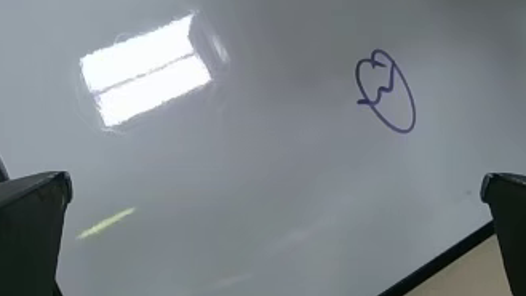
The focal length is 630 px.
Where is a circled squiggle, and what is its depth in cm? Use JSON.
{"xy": [387, 90], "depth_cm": 21.2}
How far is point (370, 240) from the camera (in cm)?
20.0
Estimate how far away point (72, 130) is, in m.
0.173
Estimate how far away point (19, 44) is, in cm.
17.2
